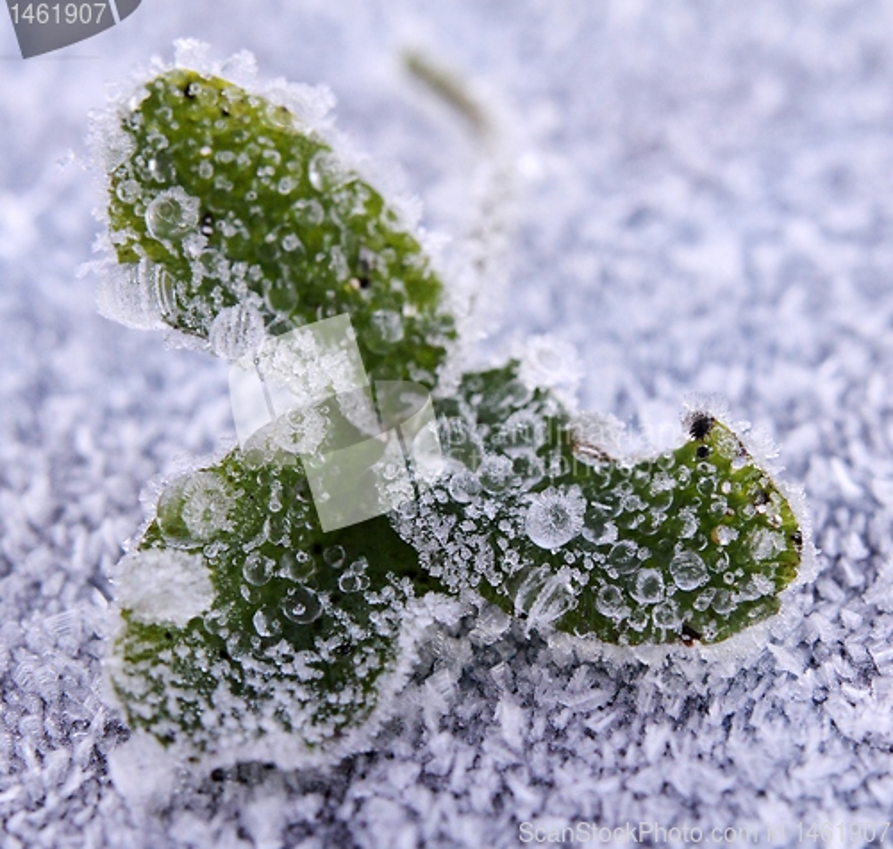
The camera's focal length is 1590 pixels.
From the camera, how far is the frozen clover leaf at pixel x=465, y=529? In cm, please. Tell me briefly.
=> Around 3.4 cm.
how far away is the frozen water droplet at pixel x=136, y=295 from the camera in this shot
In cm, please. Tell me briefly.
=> That's 3.3 cm.
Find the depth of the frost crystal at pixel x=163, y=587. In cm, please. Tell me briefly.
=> About 3.2 cm.
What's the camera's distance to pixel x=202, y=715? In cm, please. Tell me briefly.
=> About 3.3 cm.
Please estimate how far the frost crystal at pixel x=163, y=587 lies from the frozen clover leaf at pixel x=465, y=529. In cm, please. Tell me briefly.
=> Looks like 0.6 cm.
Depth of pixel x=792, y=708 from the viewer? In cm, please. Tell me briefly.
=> That's 3.5 cm.
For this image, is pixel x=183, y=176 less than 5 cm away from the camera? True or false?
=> True.
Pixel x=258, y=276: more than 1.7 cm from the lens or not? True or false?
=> True.
